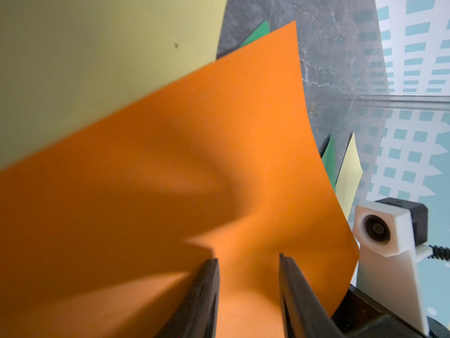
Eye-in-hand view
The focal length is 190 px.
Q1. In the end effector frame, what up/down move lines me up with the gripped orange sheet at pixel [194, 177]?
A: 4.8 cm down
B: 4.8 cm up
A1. B

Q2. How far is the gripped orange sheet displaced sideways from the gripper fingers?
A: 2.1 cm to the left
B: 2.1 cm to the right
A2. A

